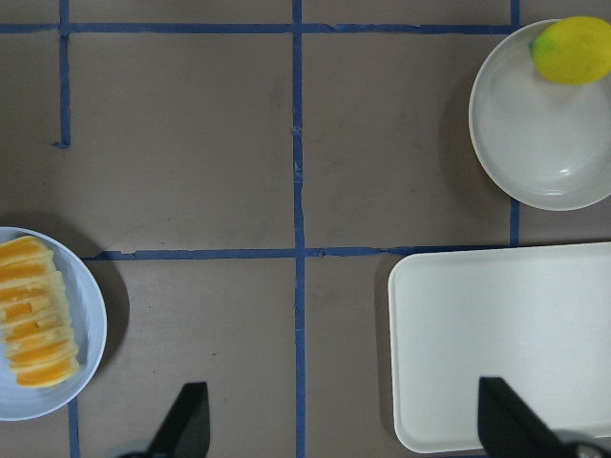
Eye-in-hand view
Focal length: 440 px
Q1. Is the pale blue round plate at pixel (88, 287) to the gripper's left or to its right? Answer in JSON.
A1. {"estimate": "left"}

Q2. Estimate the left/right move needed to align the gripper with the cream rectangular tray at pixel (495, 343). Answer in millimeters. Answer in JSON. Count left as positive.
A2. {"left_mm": -191}

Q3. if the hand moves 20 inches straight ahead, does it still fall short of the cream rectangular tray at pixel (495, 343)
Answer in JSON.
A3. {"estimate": false}

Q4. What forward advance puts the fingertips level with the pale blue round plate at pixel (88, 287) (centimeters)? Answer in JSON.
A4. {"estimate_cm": 29.2}

